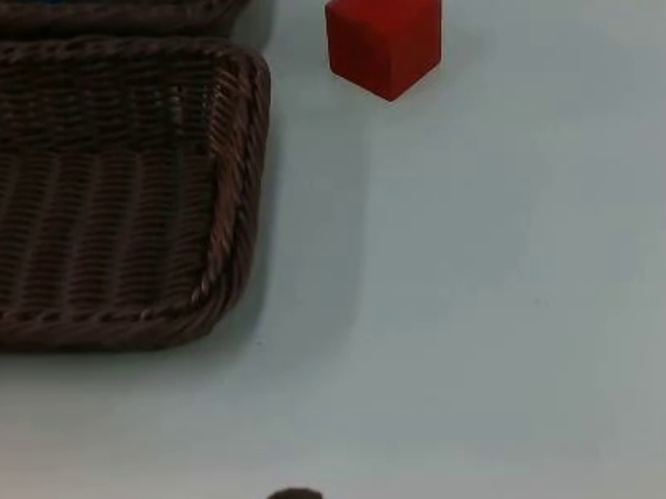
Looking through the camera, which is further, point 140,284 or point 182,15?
point 182,15

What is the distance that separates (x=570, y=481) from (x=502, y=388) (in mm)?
54

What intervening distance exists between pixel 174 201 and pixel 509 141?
0.190 m

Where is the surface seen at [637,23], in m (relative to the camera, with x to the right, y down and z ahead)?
(0.192, -0.142, 0.633)

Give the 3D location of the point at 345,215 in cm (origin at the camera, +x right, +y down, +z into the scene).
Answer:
(0.7, -1.8, 53.6)

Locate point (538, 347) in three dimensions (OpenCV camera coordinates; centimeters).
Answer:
(9.8, 4.6, 47.0)

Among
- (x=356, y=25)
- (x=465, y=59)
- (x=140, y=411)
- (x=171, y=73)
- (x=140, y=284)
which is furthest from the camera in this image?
(x=465, y=59)

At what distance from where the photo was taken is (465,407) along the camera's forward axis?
1.476 ft

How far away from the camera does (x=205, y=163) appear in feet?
1.809

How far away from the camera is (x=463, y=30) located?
0.639 metres

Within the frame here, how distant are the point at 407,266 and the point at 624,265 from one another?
10.9cm

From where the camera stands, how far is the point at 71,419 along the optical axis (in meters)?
0.460

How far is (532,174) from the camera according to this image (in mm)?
549

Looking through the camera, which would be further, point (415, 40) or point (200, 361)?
point (415, 40)

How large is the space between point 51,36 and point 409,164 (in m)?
0.207

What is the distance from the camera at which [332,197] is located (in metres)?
0.546

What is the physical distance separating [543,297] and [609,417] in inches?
2.87

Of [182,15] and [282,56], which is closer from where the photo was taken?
[182,15]

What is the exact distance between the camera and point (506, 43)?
2.059 feet

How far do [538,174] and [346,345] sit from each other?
0.507 feet

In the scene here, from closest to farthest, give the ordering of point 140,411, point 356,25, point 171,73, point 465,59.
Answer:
1. point 140,411
2. point 171,73
3. point 356,25
4. point 465,59

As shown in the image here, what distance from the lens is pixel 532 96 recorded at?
0.593 m

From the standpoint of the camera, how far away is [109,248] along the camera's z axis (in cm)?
51.3
